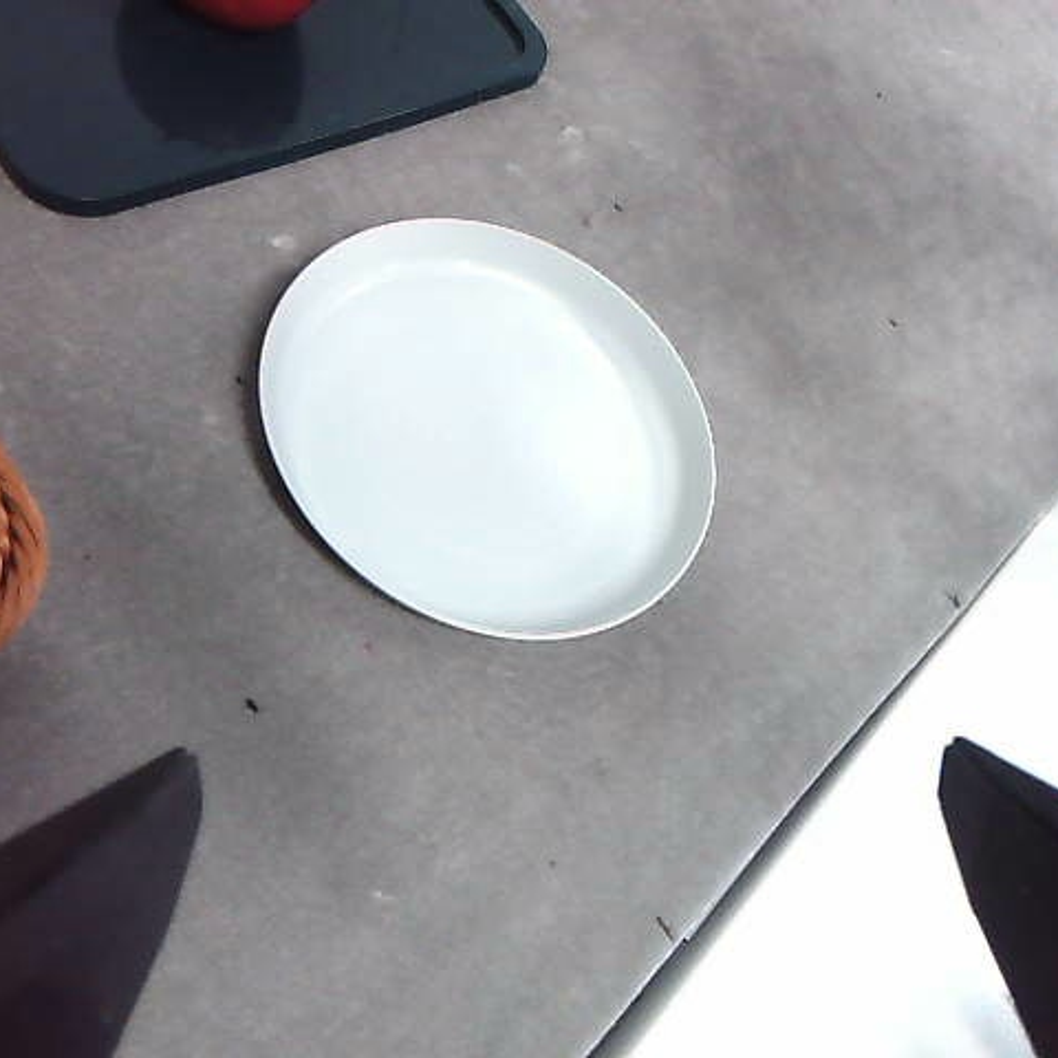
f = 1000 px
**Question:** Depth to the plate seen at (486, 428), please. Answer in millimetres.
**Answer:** around 403 millimetres

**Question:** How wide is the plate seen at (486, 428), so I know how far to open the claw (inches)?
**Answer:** around 7.3 inches

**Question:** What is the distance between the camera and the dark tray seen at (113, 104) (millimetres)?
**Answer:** around 391 millimetres

